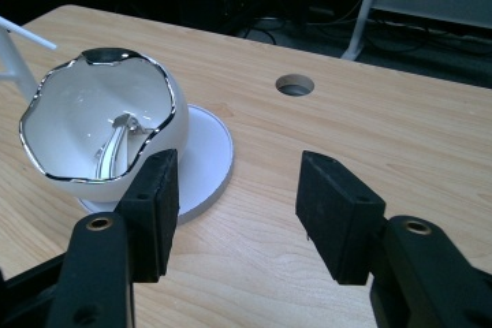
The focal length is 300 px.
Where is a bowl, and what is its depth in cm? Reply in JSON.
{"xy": [104, 116], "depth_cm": 29.7}
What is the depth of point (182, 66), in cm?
43.8
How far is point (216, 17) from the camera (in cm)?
161.2
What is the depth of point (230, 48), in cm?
46.0
